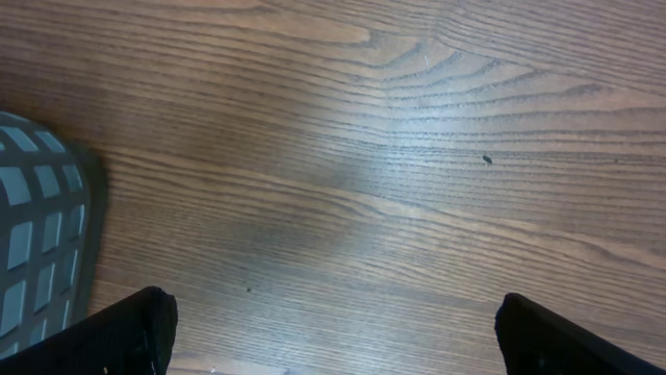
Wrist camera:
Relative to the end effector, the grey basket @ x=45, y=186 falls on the left.
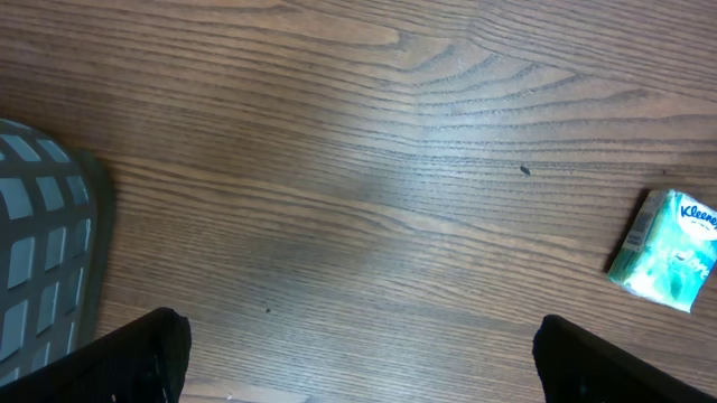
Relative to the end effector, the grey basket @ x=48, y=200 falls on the left.
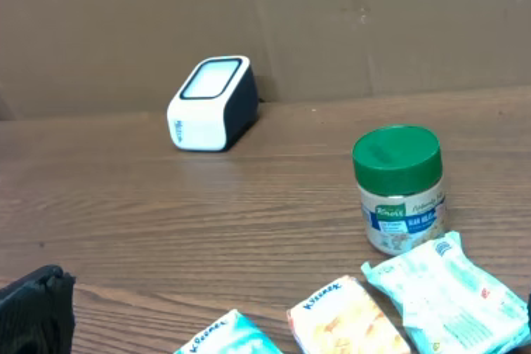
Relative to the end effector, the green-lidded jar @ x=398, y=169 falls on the right.
